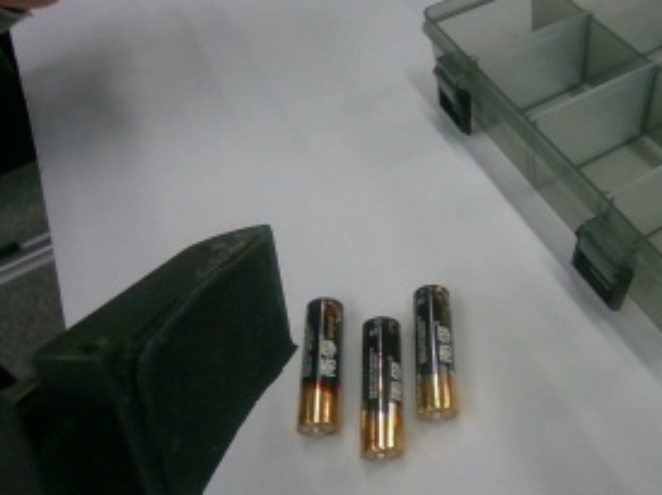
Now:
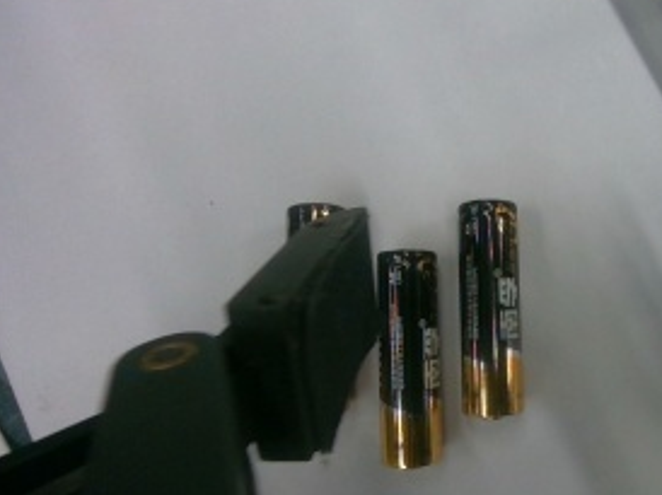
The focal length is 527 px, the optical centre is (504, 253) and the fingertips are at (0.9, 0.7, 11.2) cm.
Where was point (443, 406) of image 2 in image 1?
[402, 413]
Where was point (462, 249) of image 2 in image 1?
[415, 315]
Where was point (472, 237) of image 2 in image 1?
[420, 307]
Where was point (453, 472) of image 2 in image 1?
[408, 469]
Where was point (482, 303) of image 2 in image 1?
[427, 342]
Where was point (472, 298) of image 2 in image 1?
[421, 340]
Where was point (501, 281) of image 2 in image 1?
[439, 328]
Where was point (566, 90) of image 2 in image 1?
[478, 234]
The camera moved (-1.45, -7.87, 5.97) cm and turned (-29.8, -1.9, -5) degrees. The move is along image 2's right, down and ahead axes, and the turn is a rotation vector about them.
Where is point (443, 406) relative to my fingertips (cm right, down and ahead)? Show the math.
Same point in image 1: (402, 413)
Lens distortion: small
Corrected for the turn = (402, 413) rotated by (29.8, 1.9, 5) degrees = (421, 124)
Parallax in y = 124 - 406 = -282 px
Pixels from centre = 124 - 253 = -129 px
Depth = (focal length * move down - pixels from centre * move ahead) / parallax = (527 * (-7.87) - (-129) * 5.97) / (-282) = (-4147.49 - (-770.13)) / (-282) = -3377.36 / (-282) = 12.0 cm
Right of the camera = (x - centre x) * depth / focal length = (443 - 504) * 12.0 / 527 = -1.4 cm
Down from the camera = (y - centre y) * depth / focal length = (406 - 253) * 12.0 / 527 = 3.5 cm
Offset = (right, down, depth) - fingertips = (-1.4, 3.5, 12.0) - (0.9, 0.7, 11.2) = (-2.3, 2.8, 0.8) cm
Is that point where the fingertips would close? no
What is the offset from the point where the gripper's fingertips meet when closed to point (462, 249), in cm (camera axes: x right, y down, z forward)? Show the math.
Same point in image 1: (415, 315)
Lens distortion: small
Corrected for the turn = (415, 315) rotated by (29.8, 1.9, 5) degrees = (434, 21)
Parallax in y = 21 - 249 = -228 px
Pixels from centre = 21 - 253 = -232 px
Depth = (focal length * move down - pixels from centre * move ahead) / parallax = (527 * (-7.87) - (-232) * 5.97) / (-228) = (-4147.49 - (-1385.04)) / (-228) = -2762.45 / (-228) = 12.1 cm
Right of the camera = (x - centre x) * depth / focal length = (462 - 504) * 12.1 / 527 = -1.0 cm
Down from the camera = (y - centre y) * depth / focal length = (249 - 253) * 12.1 / 527 = -0.1 cm
Offset = (right, down, depth) - fingertips = (-1.0, -0.1, 12.1) - (0.9, 0.7, 11.2) = (-1.9, -0.8, 0.9) cm
Is that point where the fingertips would close? maybe
